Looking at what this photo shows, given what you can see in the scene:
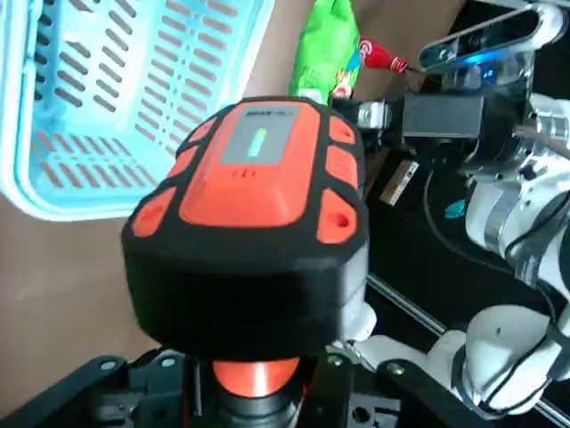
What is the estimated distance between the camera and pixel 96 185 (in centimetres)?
39.0

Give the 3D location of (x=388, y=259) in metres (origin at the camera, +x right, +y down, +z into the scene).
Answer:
(0.446, 0.178, 1.507)

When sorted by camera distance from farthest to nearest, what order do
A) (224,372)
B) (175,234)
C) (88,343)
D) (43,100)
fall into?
(88,343)
(43,100)
(224,372)
(175,234)

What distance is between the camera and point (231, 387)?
0.101 metres

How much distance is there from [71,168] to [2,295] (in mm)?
297

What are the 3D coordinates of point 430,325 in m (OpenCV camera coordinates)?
(0.592, 0.435, 1.412)

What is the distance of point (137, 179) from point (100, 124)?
0.124m

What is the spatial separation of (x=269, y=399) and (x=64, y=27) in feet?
1.591

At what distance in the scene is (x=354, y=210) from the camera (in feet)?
0.271

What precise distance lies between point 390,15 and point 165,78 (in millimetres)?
693

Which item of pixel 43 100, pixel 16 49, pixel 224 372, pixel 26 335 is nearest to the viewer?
pixel 224 372

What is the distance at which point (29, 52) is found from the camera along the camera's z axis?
0.252 meters

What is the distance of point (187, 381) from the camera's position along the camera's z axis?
100mm

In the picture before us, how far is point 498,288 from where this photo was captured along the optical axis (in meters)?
1.240

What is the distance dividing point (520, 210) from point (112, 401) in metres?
0.411

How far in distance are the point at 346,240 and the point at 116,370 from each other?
0.078 metres

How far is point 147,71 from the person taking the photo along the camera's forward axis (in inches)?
19.03

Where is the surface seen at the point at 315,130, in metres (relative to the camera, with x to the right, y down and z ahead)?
(0.009, -0.028, 0.110)

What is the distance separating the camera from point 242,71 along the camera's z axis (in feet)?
1.335

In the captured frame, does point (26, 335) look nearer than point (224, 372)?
No

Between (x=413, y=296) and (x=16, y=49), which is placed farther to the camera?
(x=413, y=296)

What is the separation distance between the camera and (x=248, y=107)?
122mm

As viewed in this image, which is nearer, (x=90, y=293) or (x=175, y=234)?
(x=175, y=234)
